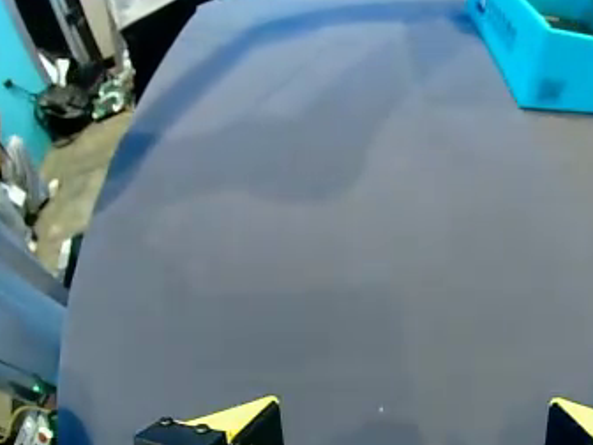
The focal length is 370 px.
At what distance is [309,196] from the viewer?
0.43 meters

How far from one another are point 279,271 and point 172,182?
0.22 metres

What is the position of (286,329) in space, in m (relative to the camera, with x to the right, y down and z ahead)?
(-0.012, 0.100, 0.348)

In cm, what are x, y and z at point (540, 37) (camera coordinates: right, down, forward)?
(28.6, -25.4, 36.0)

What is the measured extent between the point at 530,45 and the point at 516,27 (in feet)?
0.18

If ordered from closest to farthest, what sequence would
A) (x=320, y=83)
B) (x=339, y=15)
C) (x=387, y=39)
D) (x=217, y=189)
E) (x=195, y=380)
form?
1. (x=195, y=380)
2. (x=217, y=189)
3. (x=320, y=83)
4. (x=387, y=39)
5. (x=339, y=15)

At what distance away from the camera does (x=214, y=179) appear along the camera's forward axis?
0.48 metres

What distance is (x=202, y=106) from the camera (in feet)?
1.91

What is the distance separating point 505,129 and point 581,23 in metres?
0.51

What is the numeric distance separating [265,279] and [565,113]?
484 mm

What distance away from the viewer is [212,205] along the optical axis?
455 mm

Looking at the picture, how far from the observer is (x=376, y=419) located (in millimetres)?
282

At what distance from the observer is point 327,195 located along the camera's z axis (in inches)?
16.71

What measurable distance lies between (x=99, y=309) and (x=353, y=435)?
0.34 meters

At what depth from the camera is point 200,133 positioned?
21.38 inches

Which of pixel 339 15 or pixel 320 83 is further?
pixel 339 15

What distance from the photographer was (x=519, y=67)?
43.7 cm

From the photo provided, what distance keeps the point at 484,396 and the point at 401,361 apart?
0.271 feet

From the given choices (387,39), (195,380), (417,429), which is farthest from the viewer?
(387,39)

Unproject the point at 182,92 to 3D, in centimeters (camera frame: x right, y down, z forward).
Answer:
(-21.8, -23.2, 62.7)

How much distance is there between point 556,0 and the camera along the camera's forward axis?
57.0cm

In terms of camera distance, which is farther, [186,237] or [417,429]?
[186,237]

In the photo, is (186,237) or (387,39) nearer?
(186,237)
